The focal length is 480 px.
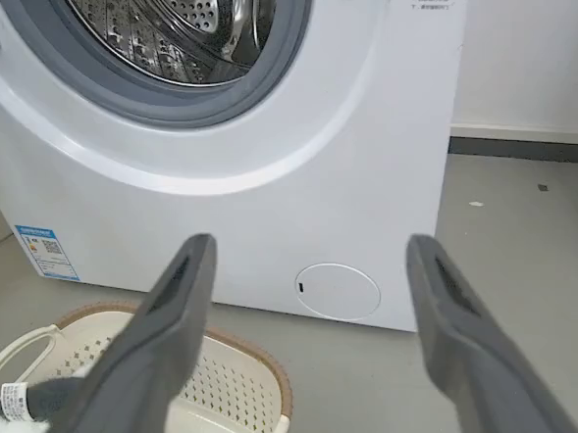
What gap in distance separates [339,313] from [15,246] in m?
0.64

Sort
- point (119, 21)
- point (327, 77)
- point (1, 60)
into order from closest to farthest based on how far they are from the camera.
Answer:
point (327, 77) → point (1, 60) → point (119, 21)

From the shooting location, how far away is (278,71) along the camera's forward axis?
1.565 ft

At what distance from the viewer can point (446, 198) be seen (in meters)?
0.91

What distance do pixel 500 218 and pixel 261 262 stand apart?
476 mm

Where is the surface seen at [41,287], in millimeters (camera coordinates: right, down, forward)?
(-417, 121, 822)

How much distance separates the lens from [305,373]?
64.7 centimetres

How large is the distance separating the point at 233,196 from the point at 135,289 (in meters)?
0.28

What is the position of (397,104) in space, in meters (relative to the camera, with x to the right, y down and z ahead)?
(0.102, -0.104, 0.445)

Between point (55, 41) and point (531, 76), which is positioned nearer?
point (55, 41)

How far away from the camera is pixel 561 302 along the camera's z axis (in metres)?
0.70

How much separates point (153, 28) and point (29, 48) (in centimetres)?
24.9

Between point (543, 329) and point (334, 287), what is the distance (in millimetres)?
309

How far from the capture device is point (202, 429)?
0.59 metres

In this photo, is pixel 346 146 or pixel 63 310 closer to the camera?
pixel 346 146

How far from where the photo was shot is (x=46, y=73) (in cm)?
55.7

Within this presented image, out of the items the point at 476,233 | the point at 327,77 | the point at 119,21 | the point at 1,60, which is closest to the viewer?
the point at 327,77

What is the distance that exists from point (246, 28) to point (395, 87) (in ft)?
1.61

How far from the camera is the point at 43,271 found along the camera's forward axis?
2.561 ft

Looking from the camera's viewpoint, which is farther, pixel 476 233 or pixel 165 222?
pixel 476 233

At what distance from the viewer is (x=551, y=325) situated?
2.191ft

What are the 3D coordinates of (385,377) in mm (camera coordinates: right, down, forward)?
(128, 214, 631)

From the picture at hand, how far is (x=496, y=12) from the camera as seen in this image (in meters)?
0.83
